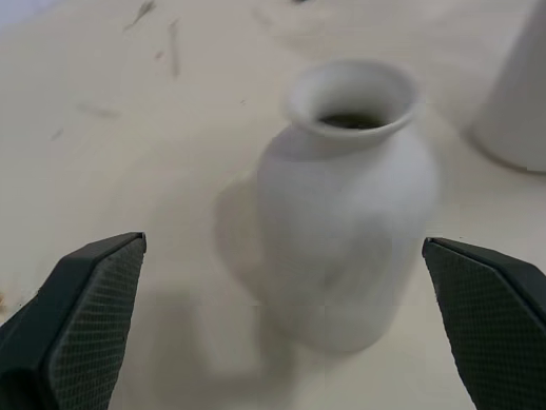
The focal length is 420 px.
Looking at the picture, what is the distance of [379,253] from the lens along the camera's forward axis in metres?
0.151

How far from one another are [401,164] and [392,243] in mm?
29

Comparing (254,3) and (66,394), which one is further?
(254,3)

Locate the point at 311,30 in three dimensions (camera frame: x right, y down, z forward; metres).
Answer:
(0.039, -0.177, 0.426)

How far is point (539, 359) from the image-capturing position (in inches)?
2.54

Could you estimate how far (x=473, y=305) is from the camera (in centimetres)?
8.3

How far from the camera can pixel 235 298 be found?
0.732 ft

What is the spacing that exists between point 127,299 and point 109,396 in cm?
2.0

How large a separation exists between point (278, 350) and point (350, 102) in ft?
0.408

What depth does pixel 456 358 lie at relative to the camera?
0.088 metres

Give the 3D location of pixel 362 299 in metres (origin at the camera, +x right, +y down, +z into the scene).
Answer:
(0.036, 0.039, 0.170)

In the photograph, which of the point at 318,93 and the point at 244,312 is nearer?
the point at 318,93

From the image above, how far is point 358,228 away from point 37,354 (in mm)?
113

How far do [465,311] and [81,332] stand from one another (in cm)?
7.4

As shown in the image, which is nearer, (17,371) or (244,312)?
(17,371)

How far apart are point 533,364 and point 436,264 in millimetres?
37

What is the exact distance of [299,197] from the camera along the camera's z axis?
0.151 m

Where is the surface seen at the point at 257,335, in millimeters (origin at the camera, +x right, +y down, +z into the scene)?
(-8, 68, 211)

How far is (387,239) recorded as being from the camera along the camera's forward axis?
5.92 inches

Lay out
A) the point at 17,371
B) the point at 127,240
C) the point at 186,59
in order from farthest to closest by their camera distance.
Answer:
the point at 186,59 > the point at 127,240 > the point at 17,371

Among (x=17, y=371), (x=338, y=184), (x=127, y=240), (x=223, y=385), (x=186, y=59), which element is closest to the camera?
(x=17, y=371)

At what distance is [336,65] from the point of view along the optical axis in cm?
15.8

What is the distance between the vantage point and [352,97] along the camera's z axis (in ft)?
0.533
